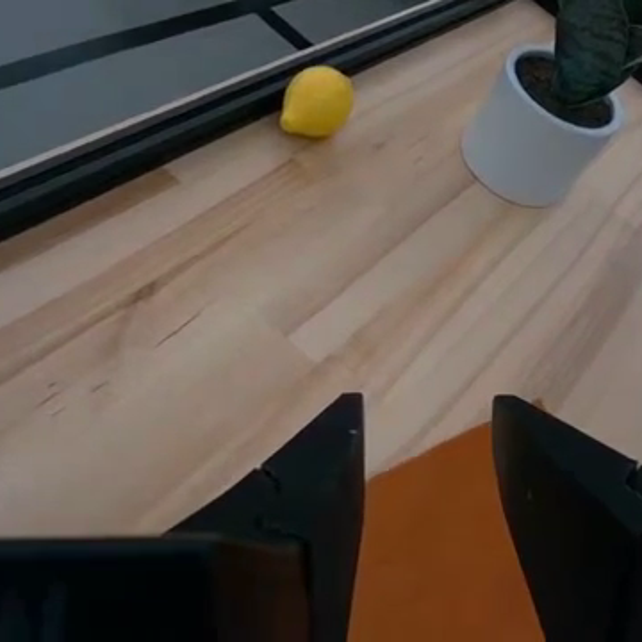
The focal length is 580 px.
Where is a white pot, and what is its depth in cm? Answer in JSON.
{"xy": [526, 152], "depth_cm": 40.5}
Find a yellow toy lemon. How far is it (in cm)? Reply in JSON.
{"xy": [321, 91], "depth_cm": 38.3}
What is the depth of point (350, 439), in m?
0.085
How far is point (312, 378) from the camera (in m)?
0.308
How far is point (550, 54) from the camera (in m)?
0.426
